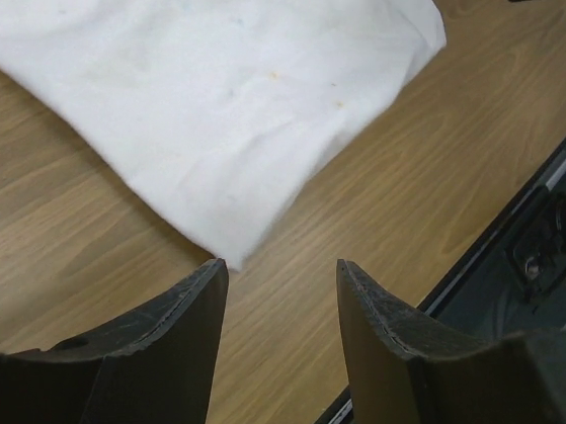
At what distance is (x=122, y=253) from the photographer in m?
0.232

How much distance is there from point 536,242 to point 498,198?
6.5cm

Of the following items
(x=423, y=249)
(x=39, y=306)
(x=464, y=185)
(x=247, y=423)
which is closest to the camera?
(x=39, y=306)

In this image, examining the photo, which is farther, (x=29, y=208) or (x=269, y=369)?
(x=269, y=369)

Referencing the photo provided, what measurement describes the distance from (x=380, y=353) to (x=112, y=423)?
47 mm

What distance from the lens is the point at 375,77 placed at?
30.5cm

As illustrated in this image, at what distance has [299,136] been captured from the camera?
10.44 inches

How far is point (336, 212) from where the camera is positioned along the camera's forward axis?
0.301m

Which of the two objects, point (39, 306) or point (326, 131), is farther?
point (326, 131)

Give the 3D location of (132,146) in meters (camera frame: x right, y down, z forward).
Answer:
(-0.087, -0.038, 0.231)

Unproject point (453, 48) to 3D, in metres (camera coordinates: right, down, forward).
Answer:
(0.168, -0.161, 0.386)

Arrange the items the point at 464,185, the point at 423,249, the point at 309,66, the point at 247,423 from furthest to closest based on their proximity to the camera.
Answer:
the point at 464,185, the point at 423,249, the point at 309,66, the point at 247,423

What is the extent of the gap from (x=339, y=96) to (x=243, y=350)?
0.187 meters

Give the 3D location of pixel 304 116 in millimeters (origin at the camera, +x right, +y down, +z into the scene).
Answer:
(15, -64, 270)

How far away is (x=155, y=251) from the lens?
0.241 meters

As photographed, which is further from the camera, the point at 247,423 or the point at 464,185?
the point at 464,185

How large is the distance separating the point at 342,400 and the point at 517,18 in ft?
1.482

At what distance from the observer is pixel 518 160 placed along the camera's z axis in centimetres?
41.1

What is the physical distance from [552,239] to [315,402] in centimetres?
31.1

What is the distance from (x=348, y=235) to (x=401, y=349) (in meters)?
0.239

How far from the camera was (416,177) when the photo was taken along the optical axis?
34.2 centimetres

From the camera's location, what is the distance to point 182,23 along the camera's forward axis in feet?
0.829

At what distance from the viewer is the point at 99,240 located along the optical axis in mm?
228
